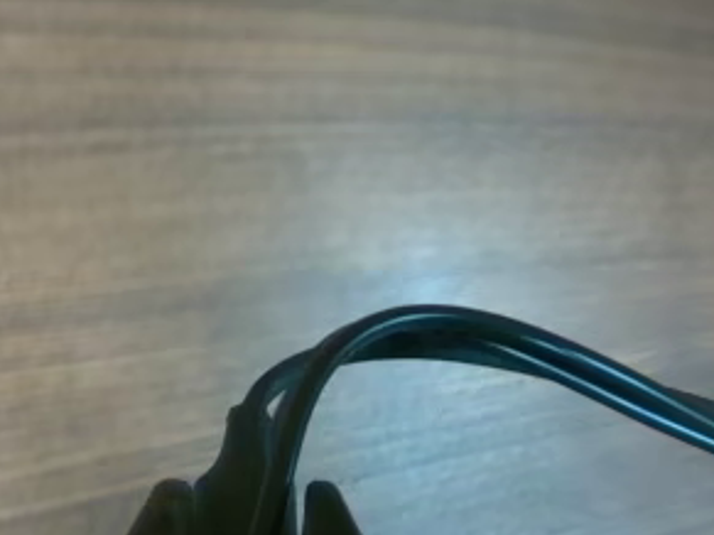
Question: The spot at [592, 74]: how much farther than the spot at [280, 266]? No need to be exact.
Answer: 97 millimetres

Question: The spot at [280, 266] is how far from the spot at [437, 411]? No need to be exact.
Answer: 86 millimetres

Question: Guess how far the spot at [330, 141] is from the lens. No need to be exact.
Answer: 286 millimetres

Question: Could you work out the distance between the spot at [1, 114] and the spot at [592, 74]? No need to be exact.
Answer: 258 millimetres

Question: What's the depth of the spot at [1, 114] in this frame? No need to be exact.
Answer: 220 millimetres

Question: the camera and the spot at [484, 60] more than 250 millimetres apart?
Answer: Yes

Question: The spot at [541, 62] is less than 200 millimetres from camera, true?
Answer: No

